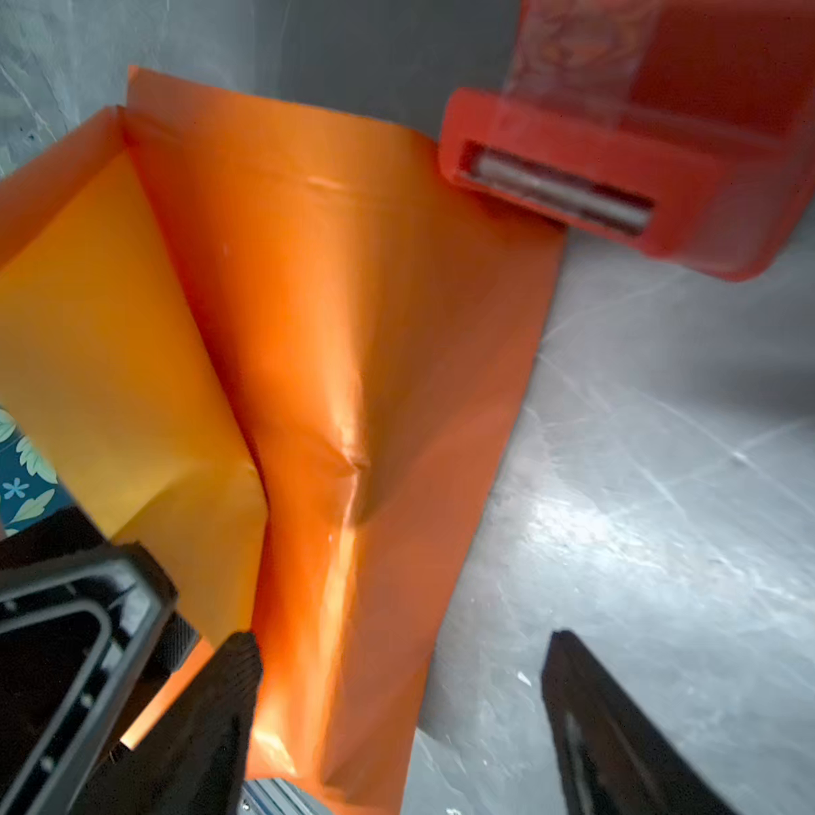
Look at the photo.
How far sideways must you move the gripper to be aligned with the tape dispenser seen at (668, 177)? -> 0.036 m right or so.
